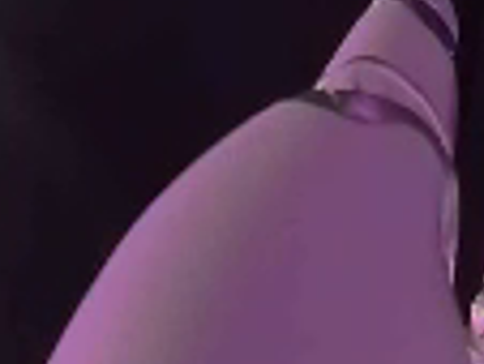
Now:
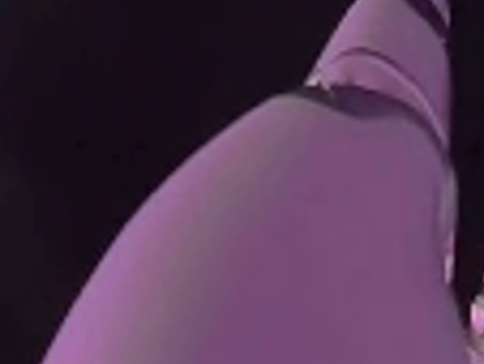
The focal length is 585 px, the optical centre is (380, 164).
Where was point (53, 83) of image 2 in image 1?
[97, 41]
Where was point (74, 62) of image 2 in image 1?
[120, 22]
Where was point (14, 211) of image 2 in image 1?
[52, 164]
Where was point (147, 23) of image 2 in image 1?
out of view
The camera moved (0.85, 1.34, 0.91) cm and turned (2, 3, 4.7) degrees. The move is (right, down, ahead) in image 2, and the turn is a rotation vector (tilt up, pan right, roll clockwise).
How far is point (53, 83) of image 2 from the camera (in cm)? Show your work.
Match in image 1: (97, 41)
Lens distortion: too large to triangulate
Estimated depth ≈ 81.8 cm
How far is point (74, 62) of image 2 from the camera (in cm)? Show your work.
Match in image 1: (120, 22)
Lens distortion: too large to triangulate
Estimated depth ≈ 81.7 cm
